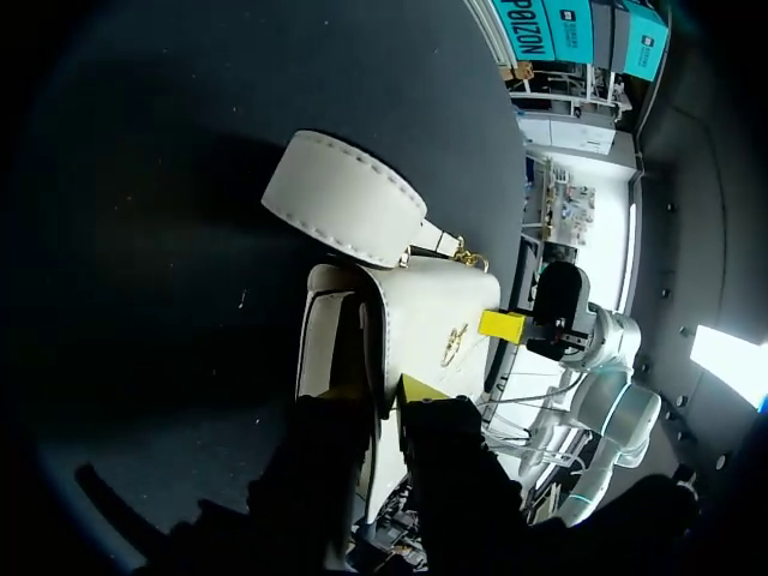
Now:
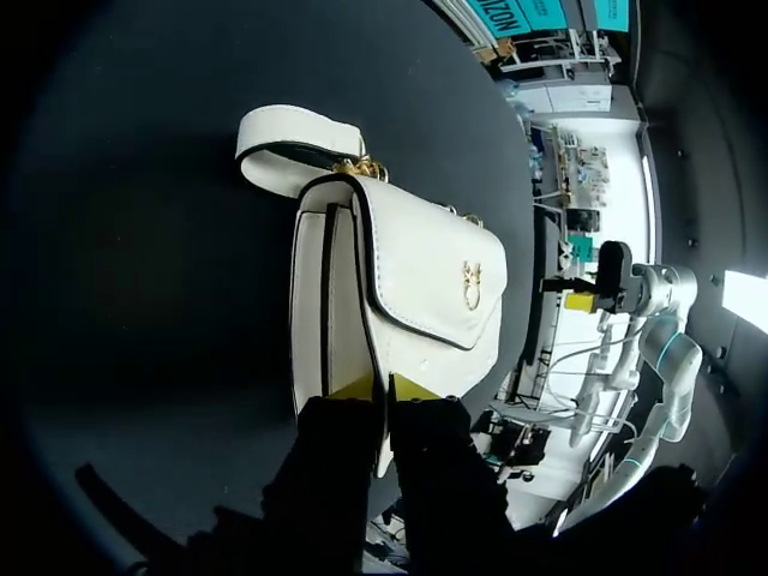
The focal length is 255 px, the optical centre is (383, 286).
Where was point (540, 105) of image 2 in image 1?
[539, 136]
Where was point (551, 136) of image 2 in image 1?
[543, 168]
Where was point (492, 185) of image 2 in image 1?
[491, 202]
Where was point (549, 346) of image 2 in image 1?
[506, 373]
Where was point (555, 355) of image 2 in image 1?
[509, 384]
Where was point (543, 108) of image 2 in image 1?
[541, 140]
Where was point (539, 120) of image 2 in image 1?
[534, 151]
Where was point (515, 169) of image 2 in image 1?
[513, 192]
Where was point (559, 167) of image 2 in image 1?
[545, 200]
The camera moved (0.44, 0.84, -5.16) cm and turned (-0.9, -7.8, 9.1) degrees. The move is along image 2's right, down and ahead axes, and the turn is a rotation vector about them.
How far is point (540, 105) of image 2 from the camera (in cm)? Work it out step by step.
Same point in image 1: (539, 136)
Lens distortion: too large to triangulate
Estimated depth ≈ 260.1 cm
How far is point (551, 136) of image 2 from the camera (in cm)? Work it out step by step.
Same point in image 1: (543, 168)
Lens distortion: too large to triangulate
Estimated depth ≈ 315.2 cm
